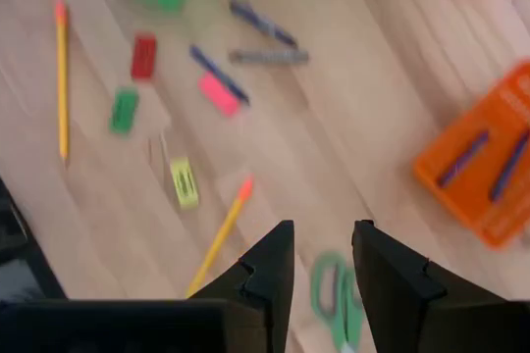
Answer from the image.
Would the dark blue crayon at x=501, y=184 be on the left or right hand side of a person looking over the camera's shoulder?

Right.

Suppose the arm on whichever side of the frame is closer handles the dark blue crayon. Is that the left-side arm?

No.

